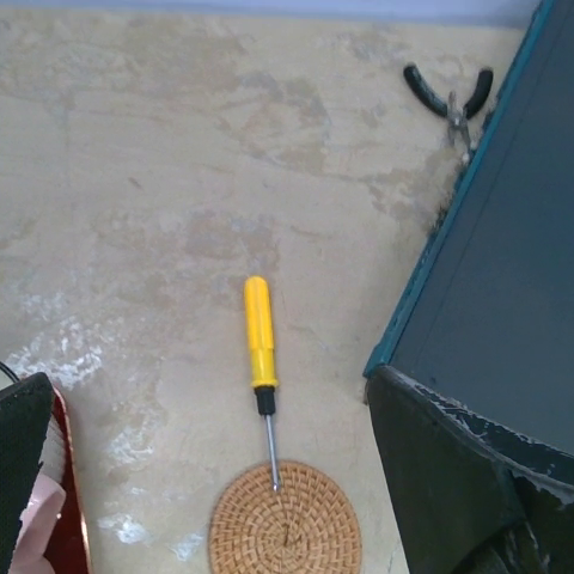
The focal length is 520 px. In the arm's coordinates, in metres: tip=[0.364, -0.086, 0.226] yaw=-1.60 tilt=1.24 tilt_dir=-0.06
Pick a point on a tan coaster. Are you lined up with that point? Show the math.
Tan coaster: at (287, 531)
Spot straight below the gripper: (201, 456)
Gap right in the picture ≈ 0.056 m
Gap up in the picture ≈ -0.046 m
Picture right, in the arm's axes = (cos(yaw), sin(yaw)) = (cos(-1.60), sin(-1.60)) = (-0.029, -1.000)
Picture up, in the arm's axes = (-sin(yaw), cos(yaw)) = (1.000, -0.029)
Move = gap right × picture right + gap up × picture up = 0.056 × (-0.029, -1.000) + (-0.046) × (1.000, -0.029) = (-0.048, -0.055) m
New position = tip + move = (0.364, -0.086) + (-0.048, -0.055) = (0.316, -0.141) m
Length of the move = √((-0.048)² + (-0.055)²) = 0.073 m
Lined up (within 0.02 m)? 0.073 ≥ 0.02, so no
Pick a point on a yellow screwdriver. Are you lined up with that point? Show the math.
Yellow screwdriver: at (256, 287)
Spot straight below the gripper: (201, 456)
Gap right in the picture ≈ 0.036 m
Gap up in the picture ≈ 0.115 m
Picture right, in the arm's axes = (cos(yaw), sin(yaw)) = (cos(-1.60), sin(-1.60)) = (-0.029, -1.000)
Picture up, in the arm's axes = (-sin(yaw), cos(yaw)) = (1.000, -0.029)
Move = gap right × picture right + gap up × picture up = 0.036 × (-0.029, -1.000) + 0.115 × (1.000, -0.029) = (0.114, -0.039) m
New position = tip + move = (0.364, -0.086) + (0.114, -0.039) = (0.478, -0.125) m
Length of the move = √(0.114² + (-0.039)²) = 0.120 m
Lined up (within 0.02 m)? 0.120 ≥ 0.02, so no
